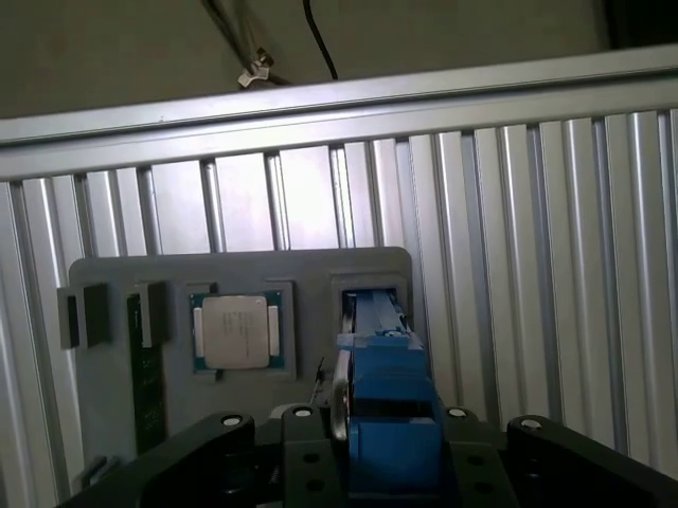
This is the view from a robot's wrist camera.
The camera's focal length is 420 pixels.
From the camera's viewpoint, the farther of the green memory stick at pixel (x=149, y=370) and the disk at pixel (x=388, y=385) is the green memory stick.
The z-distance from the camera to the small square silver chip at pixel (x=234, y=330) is 23.4cm.
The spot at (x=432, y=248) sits 25.3cm from the camera.
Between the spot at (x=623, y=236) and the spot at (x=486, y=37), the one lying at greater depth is the spot at (x=486, y=37).
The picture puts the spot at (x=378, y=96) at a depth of 24.6cm.
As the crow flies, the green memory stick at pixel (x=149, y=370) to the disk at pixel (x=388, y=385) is 18.4cm.
